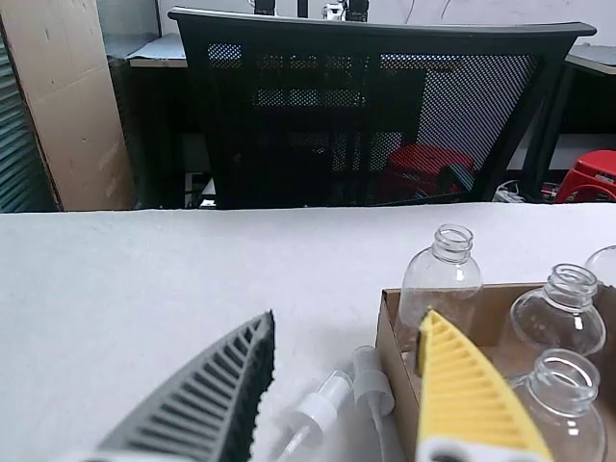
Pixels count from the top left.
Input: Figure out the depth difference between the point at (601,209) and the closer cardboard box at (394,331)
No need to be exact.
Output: Approx. 0.27 m.
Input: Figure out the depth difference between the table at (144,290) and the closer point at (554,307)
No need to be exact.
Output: Approx. 0.18 m.
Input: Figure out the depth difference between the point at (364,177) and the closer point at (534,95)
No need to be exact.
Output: Approx. 0.12 m.
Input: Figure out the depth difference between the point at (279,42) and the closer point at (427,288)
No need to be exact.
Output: Approx. 0.36 m.
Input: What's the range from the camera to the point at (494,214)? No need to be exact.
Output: Approx. 0.56 m.
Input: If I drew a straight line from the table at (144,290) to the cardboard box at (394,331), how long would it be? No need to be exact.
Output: Approx. 0.25 m.
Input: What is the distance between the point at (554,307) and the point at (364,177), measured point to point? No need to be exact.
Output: Approx. 0.59 m.
